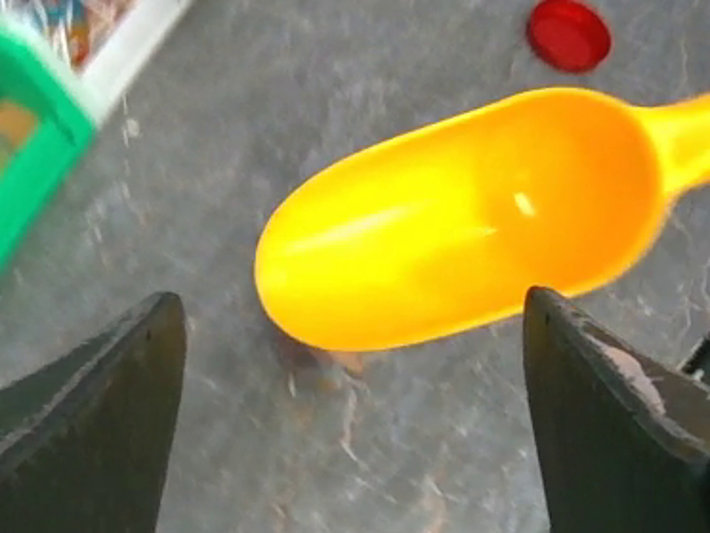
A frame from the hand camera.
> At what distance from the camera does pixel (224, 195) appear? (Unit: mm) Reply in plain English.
In camera coordinates, pixel (224, 195) has a depth of 488 millimetres.
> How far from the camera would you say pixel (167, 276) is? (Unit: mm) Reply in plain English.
The distance between the lens and pixel (167, 276) is 460 millimetres.
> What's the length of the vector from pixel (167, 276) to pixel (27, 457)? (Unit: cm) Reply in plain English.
Measured point to point, pixel (167, 276) and pixel (27, 457) are 38.9 centimetres apart.
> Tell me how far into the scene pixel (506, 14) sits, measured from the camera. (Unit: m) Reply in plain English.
The distance between the lens and pixel (506, 14) is 0.604 metres.
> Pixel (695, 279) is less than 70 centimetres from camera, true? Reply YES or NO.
YES
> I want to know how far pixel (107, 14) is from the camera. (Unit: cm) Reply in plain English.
The camera sees pixel (107, 14) at a depth of 49.6 centimetres.
